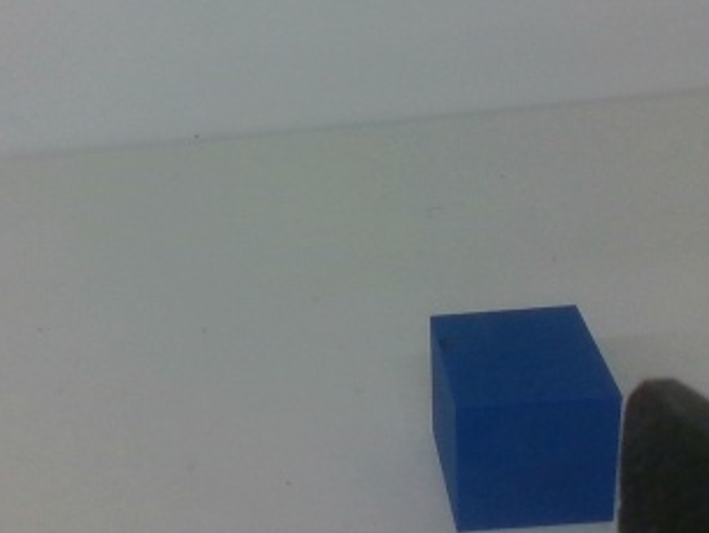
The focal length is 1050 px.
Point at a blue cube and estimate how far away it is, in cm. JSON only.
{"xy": [524, 415], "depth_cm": 32.6}
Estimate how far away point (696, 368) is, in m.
0.412
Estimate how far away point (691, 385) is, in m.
0.404
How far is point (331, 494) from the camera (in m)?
0.372
